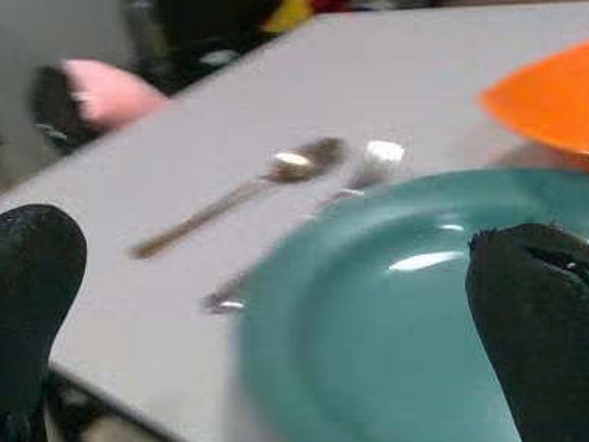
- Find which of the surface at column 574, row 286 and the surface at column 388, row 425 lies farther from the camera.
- the surface at column 388, row 425
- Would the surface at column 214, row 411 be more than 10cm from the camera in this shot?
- yes
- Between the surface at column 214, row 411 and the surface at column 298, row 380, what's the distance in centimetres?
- 5cm
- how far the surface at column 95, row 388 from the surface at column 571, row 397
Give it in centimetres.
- 29cm
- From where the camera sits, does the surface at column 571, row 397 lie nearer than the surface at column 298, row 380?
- yes
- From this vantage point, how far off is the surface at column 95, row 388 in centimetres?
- 33cm
